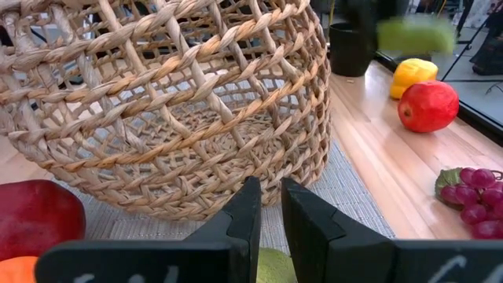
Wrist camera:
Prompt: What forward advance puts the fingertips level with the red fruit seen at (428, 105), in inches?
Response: 9.9 in

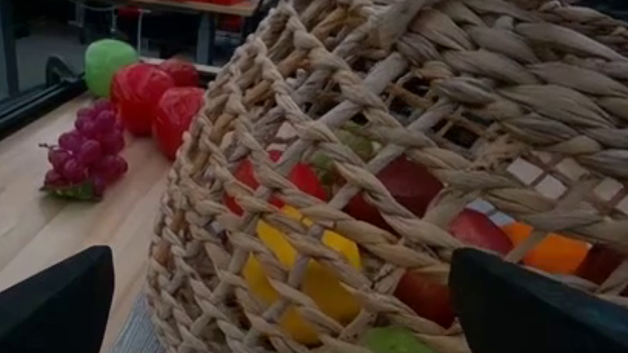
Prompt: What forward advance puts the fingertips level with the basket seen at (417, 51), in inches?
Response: 2.3 in

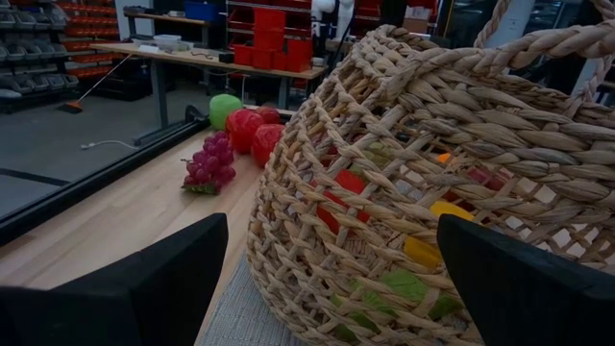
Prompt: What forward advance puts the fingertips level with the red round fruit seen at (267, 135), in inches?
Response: 16.9 in

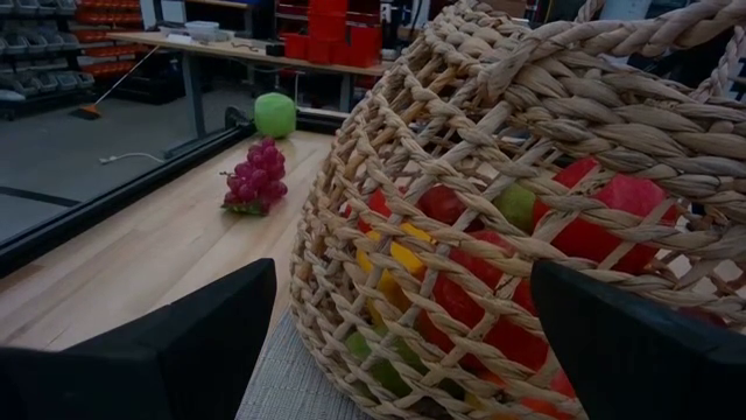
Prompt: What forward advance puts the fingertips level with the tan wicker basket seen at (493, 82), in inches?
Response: 2.3 in

